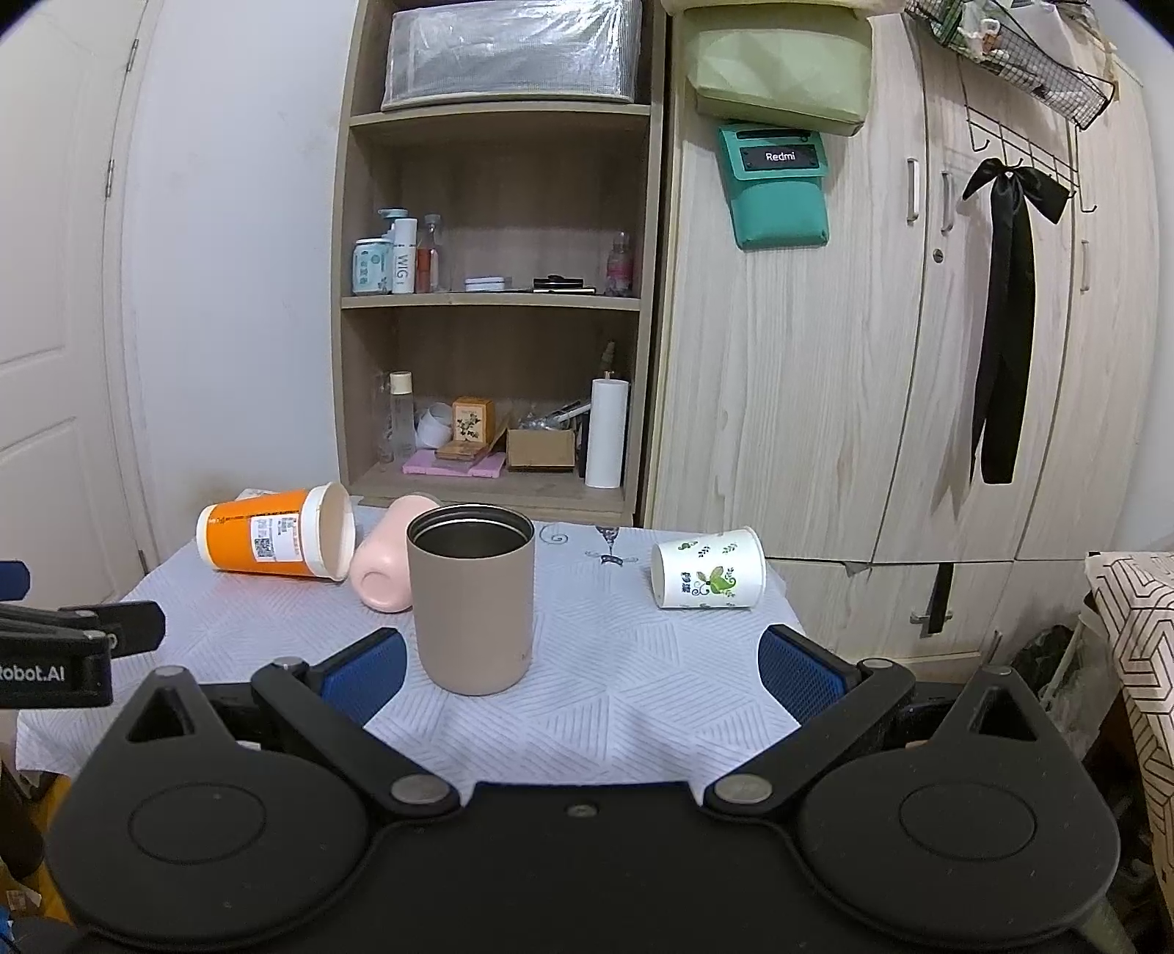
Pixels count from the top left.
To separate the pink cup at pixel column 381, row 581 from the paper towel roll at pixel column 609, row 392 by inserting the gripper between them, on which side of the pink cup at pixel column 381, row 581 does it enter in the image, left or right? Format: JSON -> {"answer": "right"}
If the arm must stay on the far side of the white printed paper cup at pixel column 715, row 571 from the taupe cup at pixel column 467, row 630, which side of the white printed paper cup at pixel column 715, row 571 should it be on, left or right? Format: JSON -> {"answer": "right"}
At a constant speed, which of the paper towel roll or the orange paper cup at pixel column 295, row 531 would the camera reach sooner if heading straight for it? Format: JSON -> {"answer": "the orange paper cup"}
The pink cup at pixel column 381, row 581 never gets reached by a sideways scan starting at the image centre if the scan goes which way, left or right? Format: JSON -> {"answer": "right"}
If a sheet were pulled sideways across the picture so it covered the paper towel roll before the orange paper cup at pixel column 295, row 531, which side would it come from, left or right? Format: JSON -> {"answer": "right"}
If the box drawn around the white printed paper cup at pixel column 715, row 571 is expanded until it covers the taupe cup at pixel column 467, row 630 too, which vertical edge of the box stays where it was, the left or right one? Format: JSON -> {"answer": "right"}
